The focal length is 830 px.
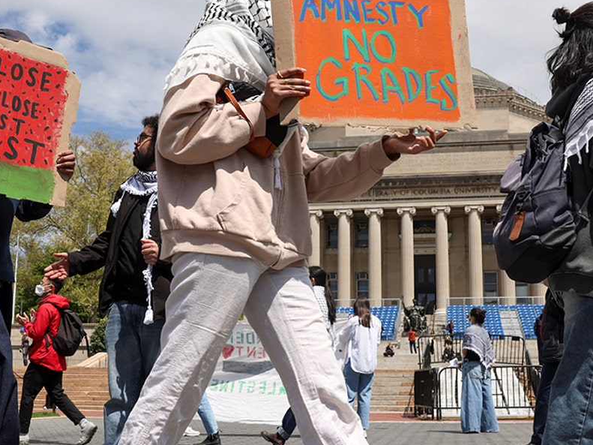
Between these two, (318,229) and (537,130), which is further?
(318,229)

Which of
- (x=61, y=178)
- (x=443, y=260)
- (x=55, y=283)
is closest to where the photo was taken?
(x=61, y=178)

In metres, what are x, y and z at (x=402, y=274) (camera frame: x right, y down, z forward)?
(8.29, 4.05, 64.97)

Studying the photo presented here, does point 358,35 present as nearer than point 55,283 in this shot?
Yes

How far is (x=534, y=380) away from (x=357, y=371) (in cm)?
950

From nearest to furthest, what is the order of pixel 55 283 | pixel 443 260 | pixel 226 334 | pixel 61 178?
pixel 226 334, pixel 61 178, pixel 55 283, pixel 443 260

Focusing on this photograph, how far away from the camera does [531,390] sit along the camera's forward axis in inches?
803

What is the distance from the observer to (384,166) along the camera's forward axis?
345 cm

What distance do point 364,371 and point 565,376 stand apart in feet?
28.0

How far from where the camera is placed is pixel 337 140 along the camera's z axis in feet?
224

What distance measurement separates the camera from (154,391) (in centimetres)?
293

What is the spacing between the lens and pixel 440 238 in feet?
207

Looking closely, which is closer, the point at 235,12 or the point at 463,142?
the point at 235,12

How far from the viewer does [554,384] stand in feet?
9.67

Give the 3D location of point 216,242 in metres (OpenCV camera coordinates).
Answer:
(-0.29, 0.07, 2.96)

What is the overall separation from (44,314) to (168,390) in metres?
6.90

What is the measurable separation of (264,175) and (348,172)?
0.50m

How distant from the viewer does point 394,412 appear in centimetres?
2117

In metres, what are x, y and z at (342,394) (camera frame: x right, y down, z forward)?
(0.16, 0.61, 2.94)

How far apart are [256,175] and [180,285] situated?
1.60 ft

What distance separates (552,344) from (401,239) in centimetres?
5634

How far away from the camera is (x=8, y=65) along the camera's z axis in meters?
3.94

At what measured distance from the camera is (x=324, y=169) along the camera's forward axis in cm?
351
